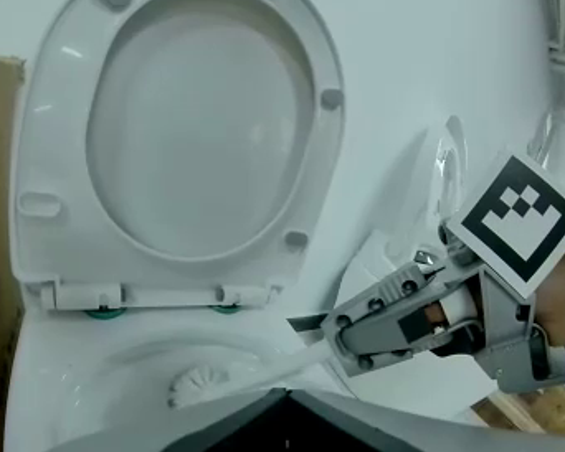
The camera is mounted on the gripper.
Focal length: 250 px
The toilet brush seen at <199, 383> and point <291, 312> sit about 59.6 centimetres from each other.
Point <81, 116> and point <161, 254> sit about 15.4 centimetres from each other.
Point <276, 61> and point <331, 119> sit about 10.1 centimetres from each other.
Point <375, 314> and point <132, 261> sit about 25.0 centimetres from each other.
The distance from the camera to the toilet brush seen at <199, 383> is 30.9 centimetres.
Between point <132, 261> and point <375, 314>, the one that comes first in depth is point <375, 314>.
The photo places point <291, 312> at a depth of 87.6 centimetres.
